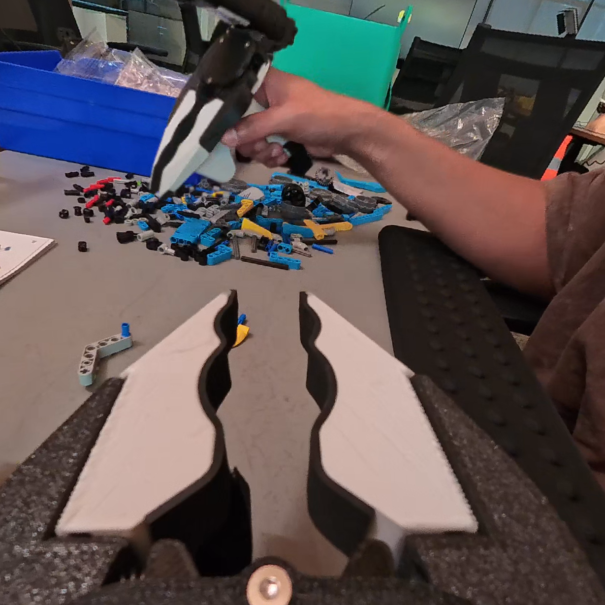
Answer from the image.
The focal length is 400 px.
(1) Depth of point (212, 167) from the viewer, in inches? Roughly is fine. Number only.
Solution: 15
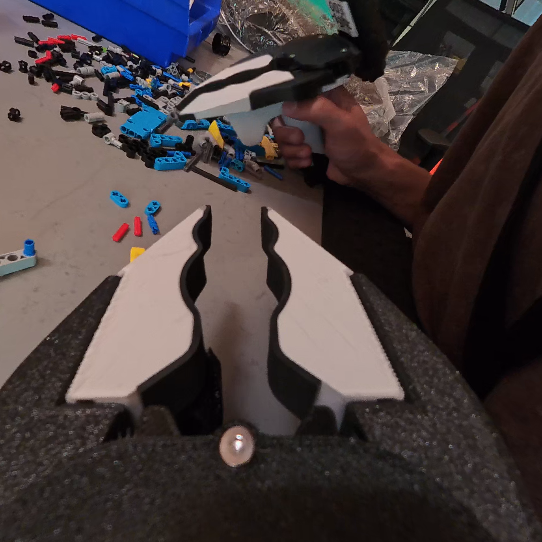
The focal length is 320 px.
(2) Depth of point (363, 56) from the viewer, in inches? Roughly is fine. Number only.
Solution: 11
